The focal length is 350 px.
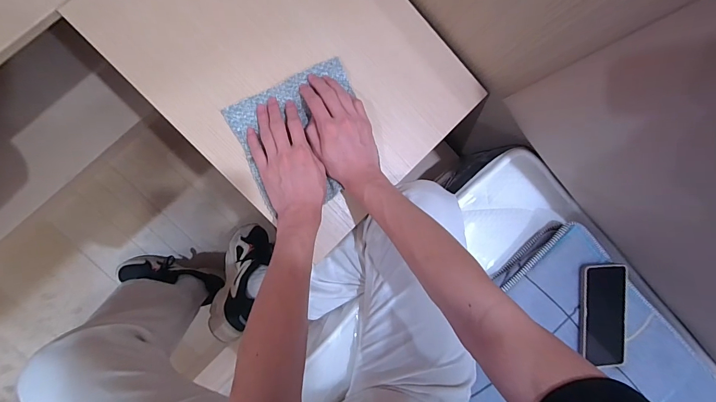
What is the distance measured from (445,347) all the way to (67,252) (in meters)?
1.015

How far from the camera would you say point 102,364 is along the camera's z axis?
459 millimetres

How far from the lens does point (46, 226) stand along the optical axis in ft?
2.996

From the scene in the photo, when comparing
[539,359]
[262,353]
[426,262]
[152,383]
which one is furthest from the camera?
[152,383]

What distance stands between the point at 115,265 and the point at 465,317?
98.0 centimetres

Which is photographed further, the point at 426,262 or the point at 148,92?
the point at 148,92

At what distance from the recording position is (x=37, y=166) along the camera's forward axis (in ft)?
2.888

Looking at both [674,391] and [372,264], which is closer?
[372,264]

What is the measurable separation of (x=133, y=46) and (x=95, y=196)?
2.065 ft

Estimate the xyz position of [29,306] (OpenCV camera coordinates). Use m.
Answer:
(-0.865, 0.278, 0.912)

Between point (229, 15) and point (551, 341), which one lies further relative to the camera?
point (229, 15)

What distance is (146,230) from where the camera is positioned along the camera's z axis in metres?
0.959

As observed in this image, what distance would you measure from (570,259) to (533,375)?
0.348m

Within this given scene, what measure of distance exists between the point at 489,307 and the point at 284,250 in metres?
0.243

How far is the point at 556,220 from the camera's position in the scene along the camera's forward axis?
1.969 feet

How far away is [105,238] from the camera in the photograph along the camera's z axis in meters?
0.945

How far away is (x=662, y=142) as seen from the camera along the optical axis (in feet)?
1.167

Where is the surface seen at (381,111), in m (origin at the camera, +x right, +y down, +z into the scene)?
(0.037, -0.143, 0.554)

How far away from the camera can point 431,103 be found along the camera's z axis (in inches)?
22.56

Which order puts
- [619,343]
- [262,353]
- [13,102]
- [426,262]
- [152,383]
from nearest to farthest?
[262,353] → [426,262] → [152,383] → [619,343] → [13,102]

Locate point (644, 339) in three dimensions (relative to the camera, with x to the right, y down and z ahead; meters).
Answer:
(0.476, 0.230, 0.575)

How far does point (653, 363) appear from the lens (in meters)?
0.572

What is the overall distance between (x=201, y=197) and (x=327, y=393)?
647mm
